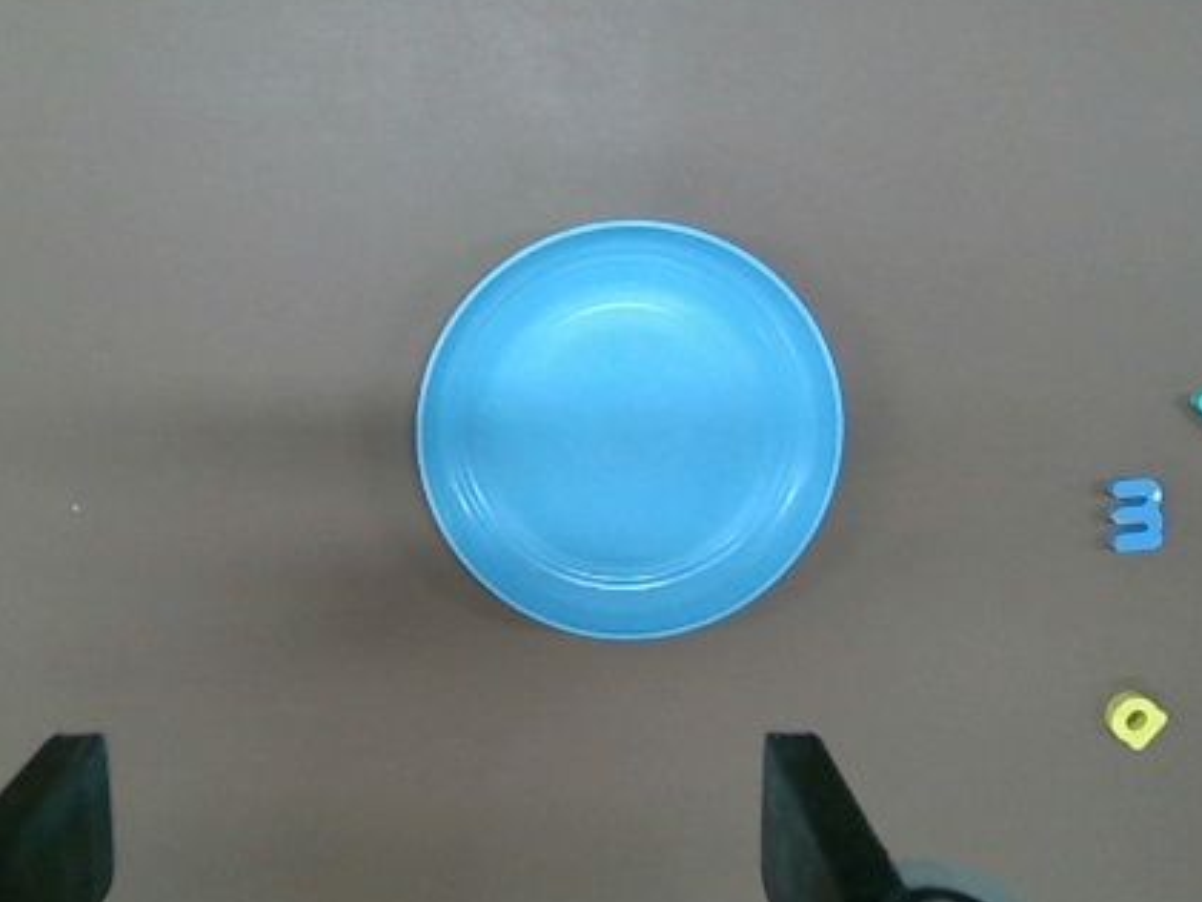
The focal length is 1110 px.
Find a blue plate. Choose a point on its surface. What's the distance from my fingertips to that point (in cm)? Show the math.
Where the fingertips would meet: at (440, 758), depth ~ 16.4 cm
Blue plate: at (631, 405), depth ~ 53.2 cm
Ahead = object depth - fingertip depth = 53.2 - 16.4 = 36.8 cm
Right of the fingertips ~ 6.8 cm
Down from the fingertips ~ -3.1 cm
Distance = sqrt(ahead**2 + right**2 + down**2) = sqrt(36.8**2 + 6.8**2 + (-3.1)**2) = 37.6 cm
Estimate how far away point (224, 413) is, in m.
0.53
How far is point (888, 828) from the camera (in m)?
0.56
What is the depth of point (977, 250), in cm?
53.4
